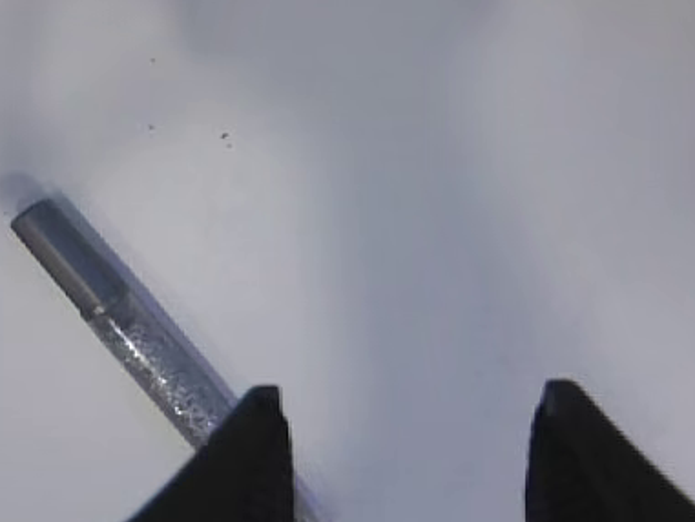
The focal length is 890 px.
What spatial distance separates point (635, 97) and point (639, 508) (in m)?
0.20

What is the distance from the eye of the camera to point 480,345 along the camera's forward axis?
0.904ft

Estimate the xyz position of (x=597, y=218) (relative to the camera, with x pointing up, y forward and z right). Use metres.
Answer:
(0.013, 0.269, 0.076)

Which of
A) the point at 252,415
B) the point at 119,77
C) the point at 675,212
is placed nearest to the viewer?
the point at 252,415

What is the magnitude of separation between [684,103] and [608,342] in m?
0.08

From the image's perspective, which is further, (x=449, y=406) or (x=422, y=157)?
(x=449, y=406)

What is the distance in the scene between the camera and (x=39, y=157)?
242 millimetres

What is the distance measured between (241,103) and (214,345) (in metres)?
0.07

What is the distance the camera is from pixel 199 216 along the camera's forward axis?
25.2 centimetres

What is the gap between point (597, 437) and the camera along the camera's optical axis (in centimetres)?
9.9

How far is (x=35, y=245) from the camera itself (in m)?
0.24

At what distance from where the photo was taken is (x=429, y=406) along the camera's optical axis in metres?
0.28

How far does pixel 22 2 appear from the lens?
0.23 m

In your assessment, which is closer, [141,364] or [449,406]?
[141,364]

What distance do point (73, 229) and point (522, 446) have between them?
15.2 cm

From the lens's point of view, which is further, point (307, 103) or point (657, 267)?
point (657, 267)

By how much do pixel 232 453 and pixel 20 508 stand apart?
0.20 metres

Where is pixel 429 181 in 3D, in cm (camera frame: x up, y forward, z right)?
(2.3, 25.8, 2.4)

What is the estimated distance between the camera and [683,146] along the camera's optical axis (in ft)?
0.87

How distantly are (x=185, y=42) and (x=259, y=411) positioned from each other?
15.3 cm

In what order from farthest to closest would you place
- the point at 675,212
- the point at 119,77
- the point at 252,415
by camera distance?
the point at 675,212
the point at 119,77
the point at 252,415

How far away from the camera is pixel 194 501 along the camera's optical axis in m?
0.09

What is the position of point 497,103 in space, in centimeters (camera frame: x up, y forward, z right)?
(4.5, 25.4, 4.3)
